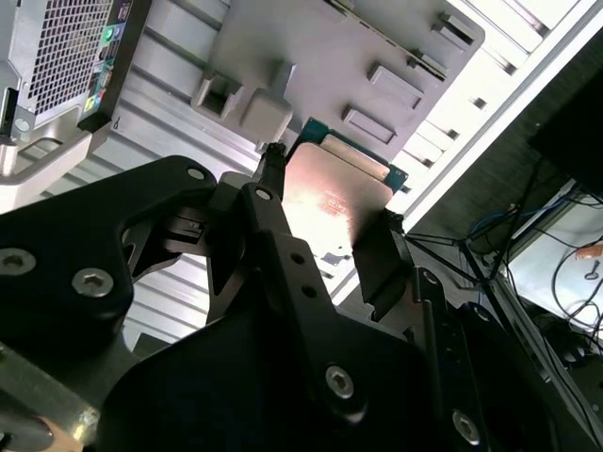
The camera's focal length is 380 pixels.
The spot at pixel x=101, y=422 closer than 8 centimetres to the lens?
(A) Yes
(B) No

(A)

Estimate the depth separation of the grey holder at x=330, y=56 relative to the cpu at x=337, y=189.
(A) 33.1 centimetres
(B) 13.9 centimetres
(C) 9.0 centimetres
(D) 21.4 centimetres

(D)

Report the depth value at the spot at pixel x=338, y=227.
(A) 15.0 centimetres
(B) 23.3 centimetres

(A)

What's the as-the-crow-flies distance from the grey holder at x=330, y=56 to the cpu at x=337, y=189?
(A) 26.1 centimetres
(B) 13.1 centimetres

(A)

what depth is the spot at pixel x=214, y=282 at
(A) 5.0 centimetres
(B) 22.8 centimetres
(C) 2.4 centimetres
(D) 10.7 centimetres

(D)

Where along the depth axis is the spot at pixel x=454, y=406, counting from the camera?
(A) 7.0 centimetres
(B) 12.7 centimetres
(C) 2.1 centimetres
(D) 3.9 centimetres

(A)

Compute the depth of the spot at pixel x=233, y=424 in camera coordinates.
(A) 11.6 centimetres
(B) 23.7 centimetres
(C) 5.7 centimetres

(C)

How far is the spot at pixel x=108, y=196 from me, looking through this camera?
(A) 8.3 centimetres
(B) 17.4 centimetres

(A)

